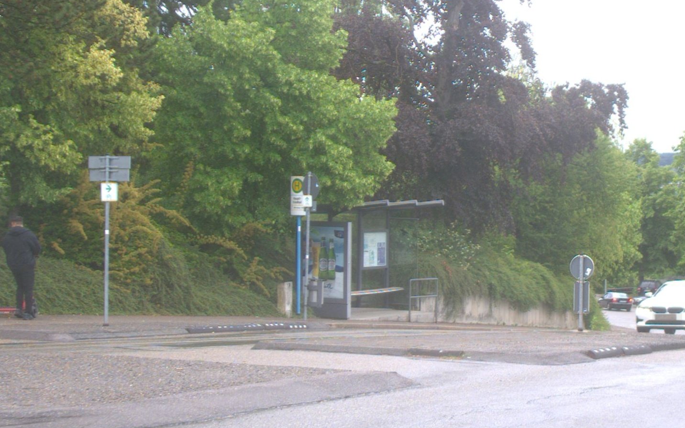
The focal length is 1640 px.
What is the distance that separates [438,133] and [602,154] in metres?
13.8

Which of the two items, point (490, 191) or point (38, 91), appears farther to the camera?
point (490, 191)

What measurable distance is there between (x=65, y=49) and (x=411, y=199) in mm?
16812

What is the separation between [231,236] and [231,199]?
104cm

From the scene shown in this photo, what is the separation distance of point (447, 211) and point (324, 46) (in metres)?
10.3

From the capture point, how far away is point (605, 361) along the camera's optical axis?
66.9 feet

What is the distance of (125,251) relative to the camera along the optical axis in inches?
1301

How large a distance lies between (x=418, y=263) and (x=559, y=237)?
12.7 m

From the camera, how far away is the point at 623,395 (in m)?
15.8

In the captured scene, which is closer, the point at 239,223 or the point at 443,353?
the point at 443,353

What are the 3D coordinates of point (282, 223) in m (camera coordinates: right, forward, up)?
(-1.41, 38.35, -0.22)

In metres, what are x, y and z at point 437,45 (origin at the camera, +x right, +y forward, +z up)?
(2.77, 47.74, 4.88)

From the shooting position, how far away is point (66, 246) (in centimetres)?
3283

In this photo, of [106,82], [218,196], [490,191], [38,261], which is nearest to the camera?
[38,261]

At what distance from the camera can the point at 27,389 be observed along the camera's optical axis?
44.7 ft

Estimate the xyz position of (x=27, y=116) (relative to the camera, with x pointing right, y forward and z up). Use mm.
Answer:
(-5840, 30337, 1784)

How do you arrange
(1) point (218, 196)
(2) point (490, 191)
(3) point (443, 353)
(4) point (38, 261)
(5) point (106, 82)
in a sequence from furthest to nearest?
(2) point (490, 191) > (1) point (218, 196) > (5) point (106, 82) > (4) point (38, 261) > (3) point (443, 353)

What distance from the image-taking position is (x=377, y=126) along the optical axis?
38052mm

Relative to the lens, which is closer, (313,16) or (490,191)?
(313,16)

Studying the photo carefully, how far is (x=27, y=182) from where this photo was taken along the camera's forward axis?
32763 mm

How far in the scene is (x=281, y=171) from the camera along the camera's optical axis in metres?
38.9

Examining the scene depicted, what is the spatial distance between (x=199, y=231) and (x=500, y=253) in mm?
11952

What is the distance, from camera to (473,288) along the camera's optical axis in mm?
45893
